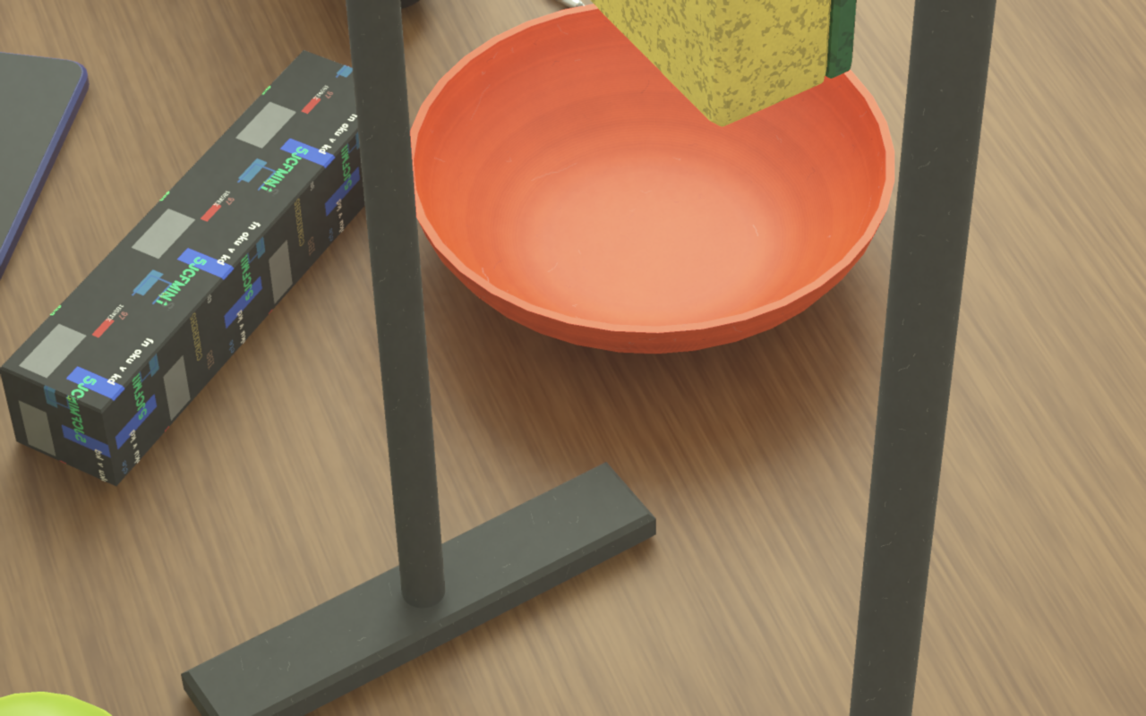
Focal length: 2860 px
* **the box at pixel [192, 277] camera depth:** 980 mm
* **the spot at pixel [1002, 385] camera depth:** 992 mm
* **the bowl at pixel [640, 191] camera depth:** 1056 mm
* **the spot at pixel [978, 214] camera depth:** 1051 mm
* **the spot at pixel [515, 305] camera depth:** 963 mm
